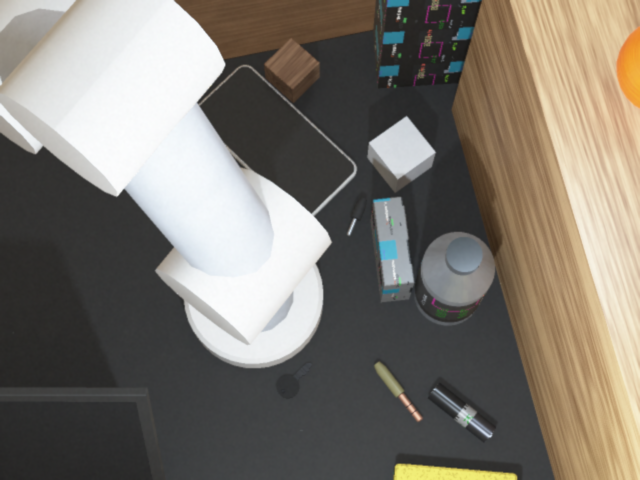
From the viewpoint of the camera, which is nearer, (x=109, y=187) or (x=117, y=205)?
(x=109, y=187)

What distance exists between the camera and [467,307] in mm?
1097

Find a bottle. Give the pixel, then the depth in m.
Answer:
(453,278), 1.051 m

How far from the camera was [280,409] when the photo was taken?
1152 mm

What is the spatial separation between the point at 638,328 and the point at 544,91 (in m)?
0.18

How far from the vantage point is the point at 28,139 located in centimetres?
89.2

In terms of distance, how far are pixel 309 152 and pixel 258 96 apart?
0.249ft

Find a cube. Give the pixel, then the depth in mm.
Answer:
[292,70], 1195 mm

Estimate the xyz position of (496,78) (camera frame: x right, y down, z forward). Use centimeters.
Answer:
(14.1, -12.9, 100.0)

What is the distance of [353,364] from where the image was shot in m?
1.16

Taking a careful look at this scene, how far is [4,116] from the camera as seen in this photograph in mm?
871

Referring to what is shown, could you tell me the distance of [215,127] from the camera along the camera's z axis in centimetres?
121.2

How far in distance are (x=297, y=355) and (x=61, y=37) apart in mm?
494

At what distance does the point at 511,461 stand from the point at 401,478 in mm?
107

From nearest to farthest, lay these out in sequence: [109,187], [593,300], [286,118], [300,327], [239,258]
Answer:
[109,187] < [593,300] < [239,258] < [300,327] < [286,118]

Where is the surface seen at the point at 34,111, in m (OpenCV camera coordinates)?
(-0.166, -0.075, 0.727)

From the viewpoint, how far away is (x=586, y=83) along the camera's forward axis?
34.84 inches

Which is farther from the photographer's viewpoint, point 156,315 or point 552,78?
point 156,315

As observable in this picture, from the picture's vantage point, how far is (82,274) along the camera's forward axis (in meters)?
1.19
